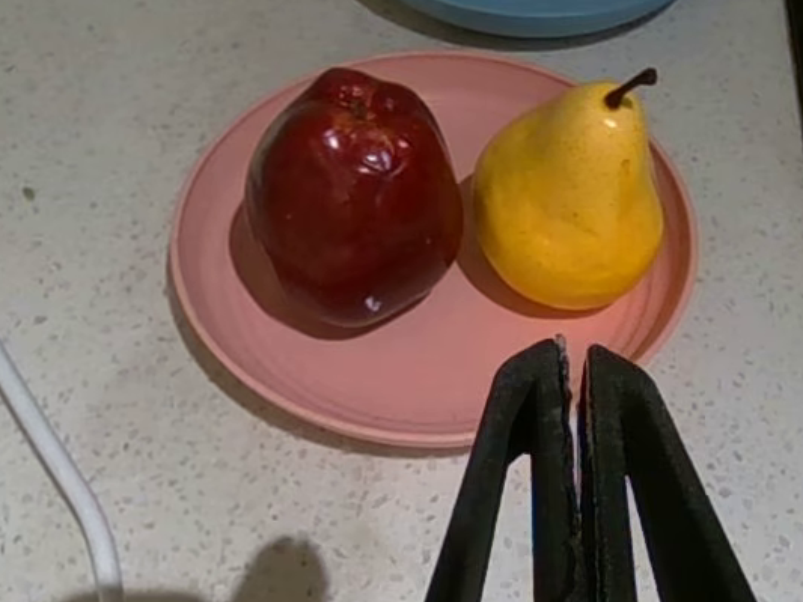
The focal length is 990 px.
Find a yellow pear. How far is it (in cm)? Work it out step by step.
Position in the image: (561, 194)
Endpoints: (563, 94), (572, 309)
Size in the image = √((572 - 563)² + (309 - 94)²) = 215 px
Physical size ≈ 7.8 cm
Distance = focal length × physical size / size in the image = 990 × 7.8 / 215 = 35.9 cm
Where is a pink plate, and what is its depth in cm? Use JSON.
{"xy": [386, 386], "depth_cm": 36.1}
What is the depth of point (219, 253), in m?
0.382
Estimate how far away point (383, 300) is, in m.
0.342
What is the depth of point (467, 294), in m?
0.382
